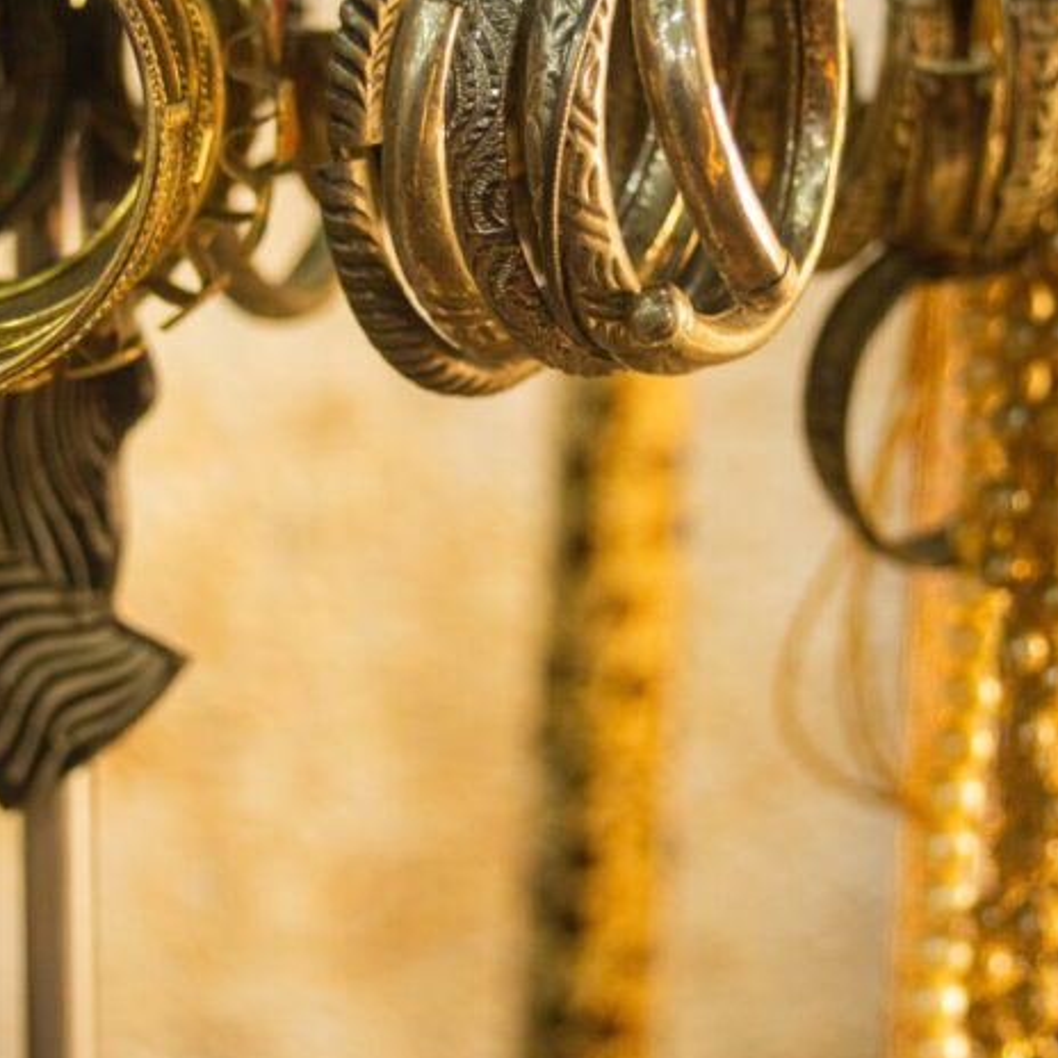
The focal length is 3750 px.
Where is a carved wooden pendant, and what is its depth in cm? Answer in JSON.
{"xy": [26, 568], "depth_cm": 52.2}
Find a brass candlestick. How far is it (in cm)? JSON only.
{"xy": [637, 436], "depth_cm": 92.5}
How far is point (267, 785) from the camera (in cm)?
96.6
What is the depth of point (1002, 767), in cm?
56.9
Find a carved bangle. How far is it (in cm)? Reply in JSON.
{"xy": [368, 135], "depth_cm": 46.7}
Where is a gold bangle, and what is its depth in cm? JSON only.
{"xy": [582, 156], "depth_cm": 44.9}
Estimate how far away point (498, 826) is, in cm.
100.2
